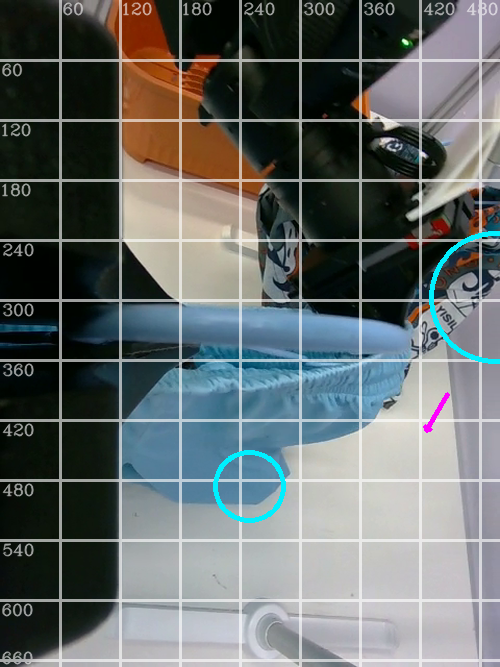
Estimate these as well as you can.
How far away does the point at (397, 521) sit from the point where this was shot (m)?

0.604

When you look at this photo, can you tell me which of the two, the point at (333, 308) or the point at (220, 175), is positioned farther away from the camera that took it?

point at (220, 175)

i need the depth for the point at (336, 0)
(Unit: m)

0.137

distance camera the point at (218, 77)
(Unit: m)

0.192

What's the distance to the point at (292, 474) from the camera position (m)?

0.568

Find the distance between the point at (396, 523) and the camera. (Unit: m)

0.602

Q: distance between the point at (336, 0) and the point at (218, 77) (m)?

0.071

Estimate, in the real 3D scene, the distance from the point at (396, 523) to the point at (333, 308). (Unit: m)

0.482

